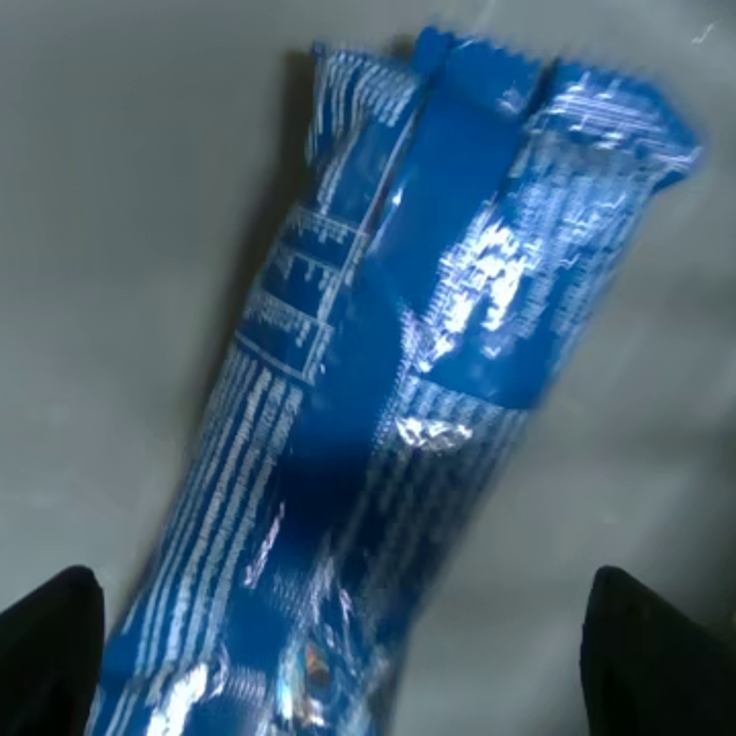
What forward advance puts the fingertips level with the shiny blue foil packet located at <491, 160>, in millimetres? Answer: 26 mm
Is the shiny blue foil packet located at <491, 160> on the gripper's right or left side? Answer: right
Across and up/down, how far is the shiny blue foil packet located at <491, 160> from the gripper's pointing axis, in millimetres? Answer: right by 23 mm, up by 58 mm
